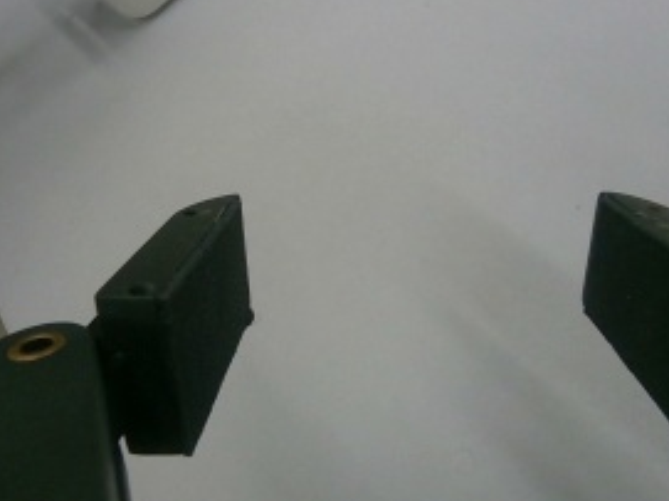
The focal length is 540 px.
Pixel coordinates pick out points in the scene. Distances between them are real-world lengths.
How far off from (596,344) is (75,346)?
0.431 feet

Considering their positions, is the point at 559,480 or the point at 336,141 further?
the point at 336,141

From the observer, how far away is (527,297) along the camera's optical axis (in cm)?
16.2

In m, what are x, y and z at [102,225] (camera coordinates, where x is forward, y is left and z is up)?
(0.268, 0.111, 0.012)

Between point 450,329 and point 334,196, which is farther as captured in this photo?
point 334,196

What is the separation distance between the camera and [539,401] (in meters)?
0.146

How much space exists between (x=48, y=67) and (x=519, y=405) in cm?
37.0

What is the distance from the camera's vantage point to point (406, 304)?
17.9 centimetres

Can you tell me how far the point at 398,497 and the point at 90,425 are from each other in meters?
0.112

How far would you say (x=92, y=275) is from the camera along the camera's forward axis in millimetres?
254

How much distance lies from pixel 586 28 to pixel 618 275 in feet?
0.510

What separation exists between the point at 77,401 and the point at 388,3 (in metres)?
0.251

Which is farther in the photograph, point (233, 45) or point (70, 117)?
point (70, 117)

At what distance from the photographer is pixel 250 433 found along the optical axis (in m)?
0.180

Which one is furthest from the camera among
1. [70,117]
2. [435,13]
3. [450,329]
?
[70,117]

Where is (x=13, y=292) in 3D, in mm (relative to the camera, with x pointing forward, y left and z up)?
(271, 154, -20)

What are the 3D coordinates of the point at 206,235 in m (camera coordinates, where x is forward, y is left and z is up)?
(0.090, 0.021, 0.002)

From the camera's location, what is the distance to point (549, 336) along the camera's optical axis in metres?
0.153

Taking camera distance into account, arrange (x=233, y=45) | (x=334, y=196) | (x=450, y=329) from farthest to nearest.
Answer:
(x=233, y=45) > (x=334, y=196) > (x=450, y=329)

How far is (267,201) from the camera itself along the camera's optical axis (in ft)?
0.755

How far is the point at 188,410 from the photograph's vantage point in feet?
0.263

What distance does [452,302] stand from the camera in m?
0.172

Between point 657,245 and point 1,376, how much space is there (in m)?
0.094
